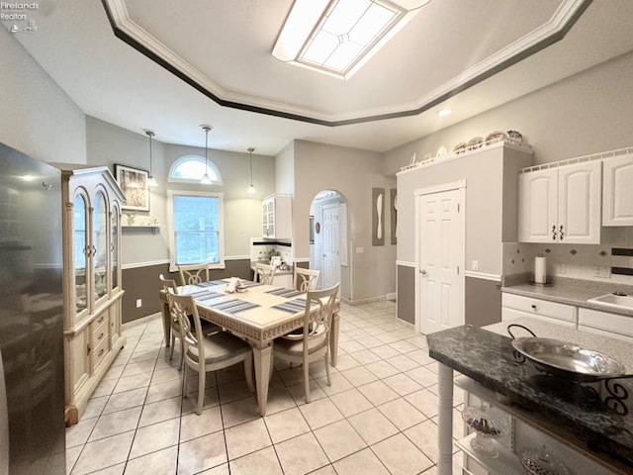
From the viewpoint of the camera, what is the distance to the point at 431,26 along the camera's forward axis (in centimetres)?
207

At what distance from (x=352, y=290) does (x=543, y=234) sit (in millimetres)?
3016

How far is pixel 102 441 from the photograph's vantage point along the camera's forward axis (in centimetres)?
179

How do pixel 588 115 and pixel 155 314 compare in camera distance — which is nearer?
pixel 588 115

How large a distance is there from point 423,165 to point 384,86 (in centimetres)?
117

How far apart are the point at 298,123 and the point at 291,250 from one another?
2.09m

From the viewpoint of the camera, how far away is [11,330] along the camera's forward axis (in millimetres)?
941

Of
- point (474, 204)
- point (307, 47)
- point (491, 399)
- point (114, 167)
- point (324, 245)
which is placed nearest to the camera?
point (491, 399)

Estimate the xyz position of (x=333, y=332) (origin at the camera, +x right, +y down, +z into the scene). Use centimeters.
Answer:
(18, 99, 269)

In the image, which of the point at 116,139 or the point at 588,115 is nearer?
the point at 588,115

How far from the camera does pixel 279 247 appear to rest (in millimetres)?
5219

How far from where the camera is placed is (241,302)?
8.38ft

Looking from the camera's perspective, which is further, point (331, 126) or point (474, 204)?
point (331, 126)

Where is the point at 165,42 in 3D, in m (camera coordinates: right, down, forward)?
(-1.31, -1.69, 2.21)

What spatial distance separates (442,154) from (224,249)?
13.2 ft

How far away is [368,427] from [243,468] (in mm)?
908

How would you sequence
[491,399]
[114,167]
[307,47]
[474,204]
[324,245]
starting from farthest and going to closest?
[324,245] → [114,167] → [474,204] → [307,47] → [491,399]

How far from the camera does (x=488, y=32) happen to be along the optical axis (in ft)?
7.07

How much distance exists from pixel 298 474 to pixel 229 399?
956 millimetres

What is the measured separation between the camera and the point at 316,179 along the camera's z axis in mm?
4535

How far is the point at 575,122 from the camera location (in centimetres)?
265

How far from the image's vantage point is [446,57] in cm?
248

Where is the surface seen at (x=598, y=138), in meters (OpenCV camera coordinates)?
(2.77, -0.97, 2.51)
